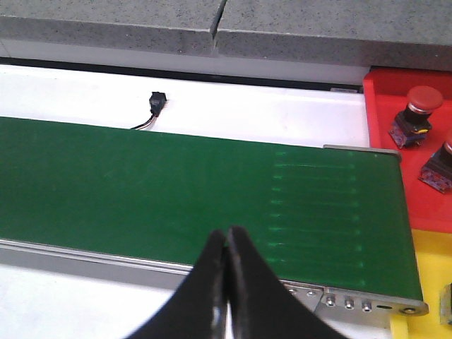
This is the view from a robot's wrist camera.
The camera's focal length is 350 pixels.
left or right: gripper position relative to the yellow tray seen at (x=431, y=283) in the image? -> Left
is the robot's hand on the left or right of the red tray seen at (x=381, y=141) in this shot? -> Left
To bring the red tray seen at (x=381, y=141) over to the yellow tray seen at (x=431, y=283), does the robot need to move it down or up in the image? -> Down
